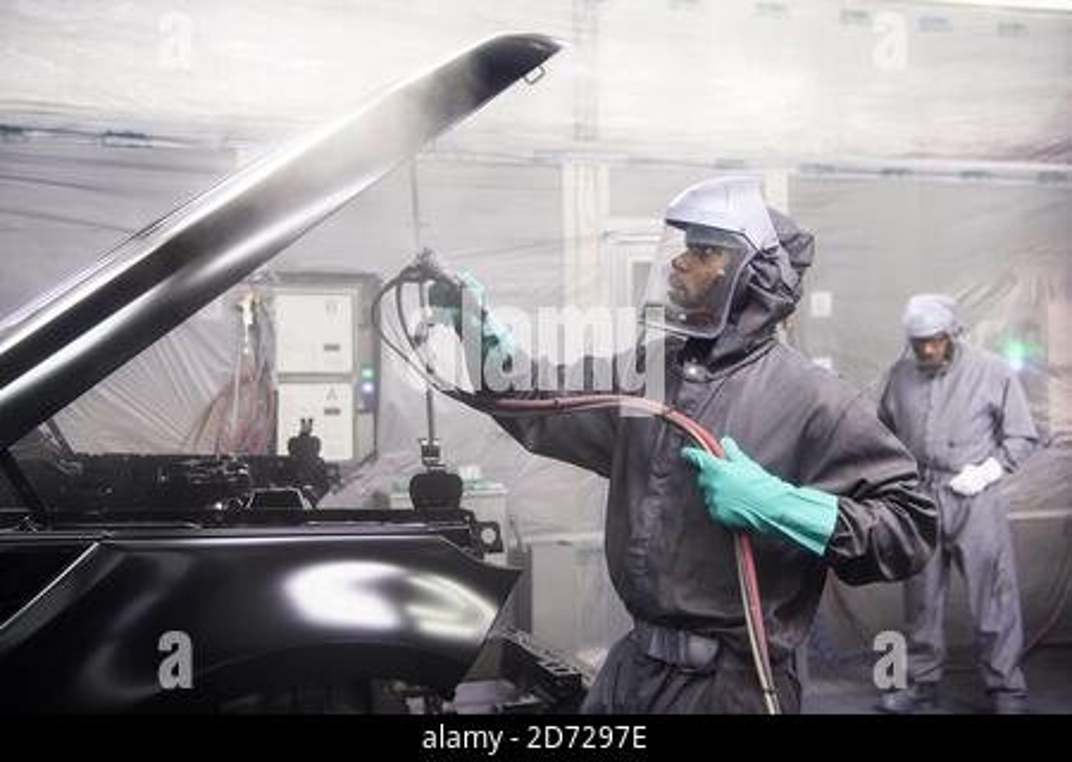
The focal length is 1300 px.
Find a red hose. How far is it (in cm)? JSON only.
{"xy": [739, 536], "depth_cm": 234.8}
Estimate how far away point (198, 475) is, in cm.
259.8
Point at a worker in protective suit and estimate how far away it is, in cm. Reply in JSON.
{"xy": [761, 479], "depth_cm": 231.4}
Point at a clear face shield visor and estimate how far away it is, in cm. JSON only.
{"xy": [694, 279], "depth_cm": 254.9}
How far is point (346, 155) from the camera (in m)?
2.257
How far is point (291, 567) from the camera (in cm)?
221.8
